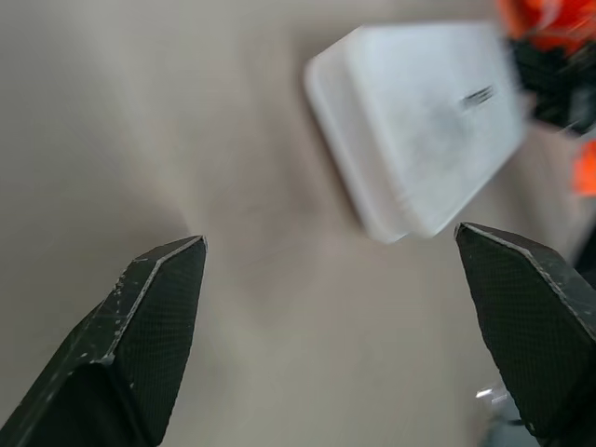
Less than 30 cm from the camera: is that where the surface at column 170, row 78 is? Yes
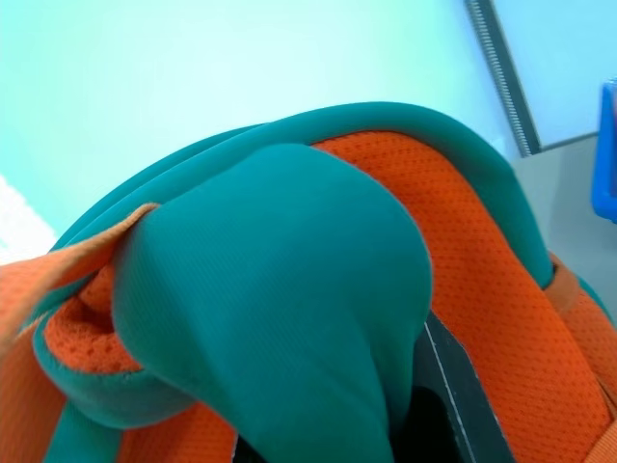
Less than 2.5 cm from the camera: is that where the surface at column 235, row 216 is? No
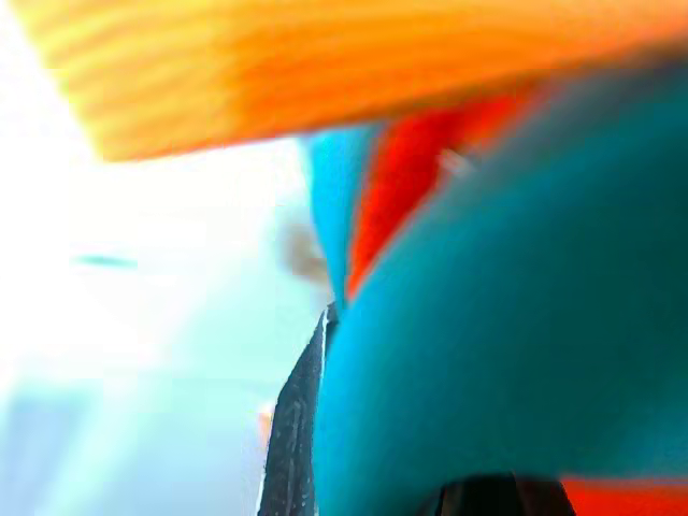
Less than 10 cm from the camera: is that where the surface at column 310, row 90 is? Yes
